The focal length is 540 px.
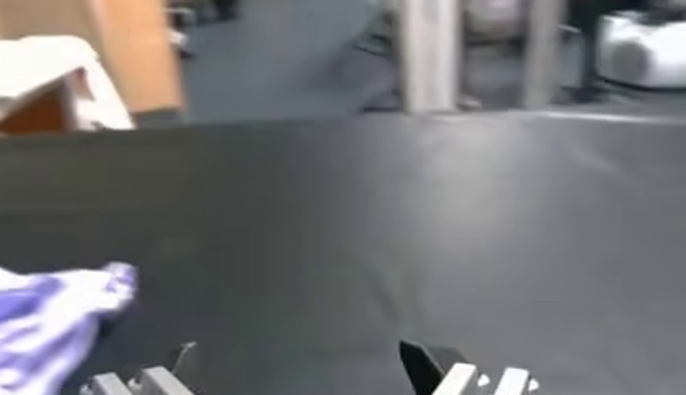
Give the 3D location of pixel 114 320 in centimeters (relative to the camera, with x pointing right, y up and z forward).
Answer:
(-16.2, -8.6, 36.2)

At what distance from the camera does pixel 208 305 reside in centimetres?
37.0

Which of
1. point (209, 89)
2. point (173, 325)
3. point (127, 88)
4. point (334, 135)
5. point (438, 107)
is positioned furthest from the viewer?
point (209, 89)

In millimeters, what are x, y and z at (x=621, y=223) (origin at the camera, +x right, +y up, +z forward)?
(201, -20, 422)

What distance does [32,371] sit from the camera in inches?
11.75

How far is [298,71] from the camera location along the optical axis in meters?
3.424

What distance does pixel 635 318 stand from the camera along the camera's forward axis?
0.340 m

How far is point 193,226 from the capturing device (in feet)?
1.512

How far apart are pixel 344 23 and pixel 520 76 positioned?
5.907 ft

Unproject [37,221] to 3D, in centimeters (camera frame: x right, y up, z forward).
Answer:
(-29.4, -2.2, 48.6)

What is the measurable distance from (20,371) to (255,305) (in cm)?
15.2

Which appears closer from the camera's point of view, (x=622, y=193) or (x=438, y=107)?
(x=622, y=193)

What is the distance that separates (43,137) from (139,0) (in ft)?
6.422

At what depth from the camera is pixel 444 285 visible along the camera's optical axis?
376 mm

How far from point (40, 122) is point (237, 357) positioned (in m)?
1.217

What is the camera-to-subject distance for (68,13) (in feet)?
6.855

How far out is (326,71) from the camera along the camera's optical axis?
3.363m

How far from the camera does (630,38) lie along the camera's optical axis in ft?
8.208

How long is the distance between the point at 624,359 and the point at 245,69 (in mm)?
3447

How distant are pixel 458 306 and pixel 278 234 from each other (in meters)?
0.156

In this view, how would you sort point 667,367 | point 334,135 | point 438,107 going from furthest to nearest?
point 438,107
point 334,135
point 667,367
